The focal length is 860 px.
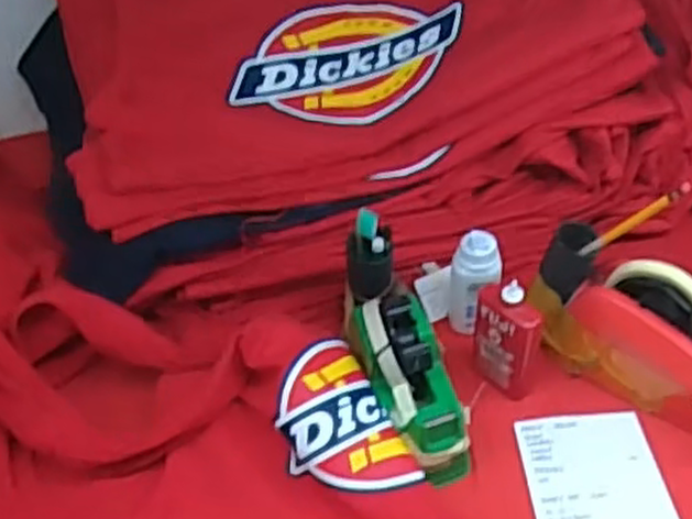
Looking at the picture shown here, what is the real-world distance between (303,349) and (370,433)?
0.088m

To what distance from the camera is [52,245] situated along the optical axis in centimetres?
83.5

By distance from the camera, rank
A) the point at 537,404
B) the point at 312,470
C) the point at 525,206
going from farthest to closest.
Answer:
the point at 525,206 > the point at 537,404 > the point at 312,470

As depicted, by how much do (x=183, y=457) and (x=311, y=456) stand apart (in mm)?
111

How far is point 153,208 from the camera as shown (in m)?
0.737

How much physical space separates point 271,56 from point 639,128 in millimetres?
355

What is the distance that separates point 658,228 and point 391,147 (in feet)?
0.956

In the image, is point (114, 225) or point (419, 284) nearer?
point (114, 225)

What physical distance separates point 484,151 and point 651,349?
0.236 m

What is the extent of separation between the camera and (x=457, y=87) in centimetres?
80.1

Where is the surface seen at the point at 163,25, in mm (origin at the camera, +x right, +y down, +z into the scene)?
(-173, -222, 823)

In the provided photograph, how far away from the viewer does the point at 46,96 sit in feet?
3.154

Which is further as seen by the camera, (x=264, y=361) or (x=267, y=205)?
(x=267, y=205)

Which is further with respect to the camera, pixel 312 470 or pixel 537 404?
pixel 537 404

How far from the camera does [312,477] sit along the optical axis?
65.8 cm

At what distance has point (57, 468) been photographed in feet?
2.256

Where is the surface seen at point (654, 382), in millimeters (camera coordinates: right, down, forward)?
(259, 103, 707)

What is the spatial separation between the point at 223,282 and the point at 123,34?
0.254 m

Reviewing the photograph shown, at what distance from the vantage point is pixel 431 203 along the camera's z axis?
2.644 feet

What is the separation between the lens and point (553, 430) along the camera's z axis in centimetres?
71.4

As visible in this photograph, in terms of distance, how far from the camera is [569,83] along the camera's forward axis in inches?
30.52

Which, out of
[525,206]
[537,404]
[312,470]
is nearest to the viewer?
[312,470]

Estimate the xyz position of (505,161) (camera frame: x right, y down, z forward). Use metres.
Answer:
(0.148, -0.091, 0.788)
